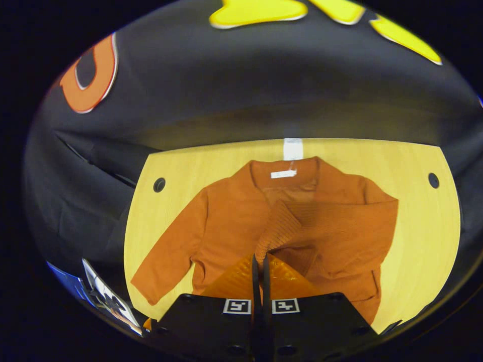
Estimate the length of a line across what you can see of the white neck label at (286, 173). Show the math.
Actual size ~ 6.2 cm
Opposite edges: (270, 175), (296, 172)
Apparent size = sqrt((296 - 270)**2 + (175 - 172)**2) = 26 px
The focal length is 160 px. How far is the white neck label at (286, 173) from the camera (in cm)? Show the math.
Depth = focal length * actual size / apparent size = 160 * 6.2 / 26 = 38.2 cm
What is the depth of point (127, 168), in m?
0.560
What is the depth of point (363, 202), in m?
0.299
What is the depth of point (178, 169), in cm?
46.6
